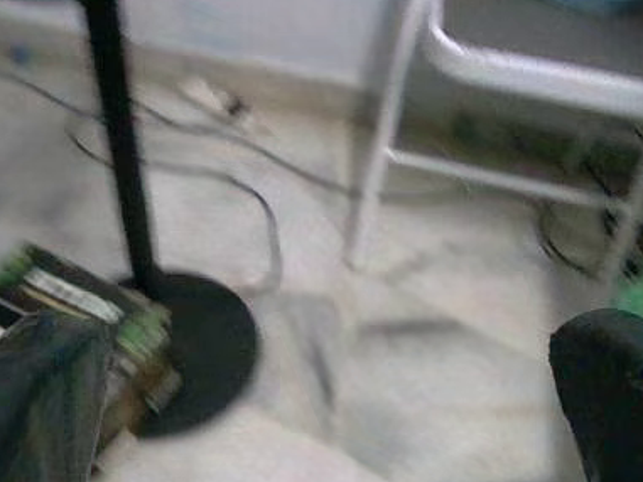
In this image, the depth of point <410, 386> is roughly 93 centimeters.
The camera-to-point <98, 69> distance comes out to 66 centimeters.
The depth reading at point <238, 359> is 89 centimeters.
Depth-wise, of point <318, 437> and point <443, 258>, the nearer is point <318, 437>.
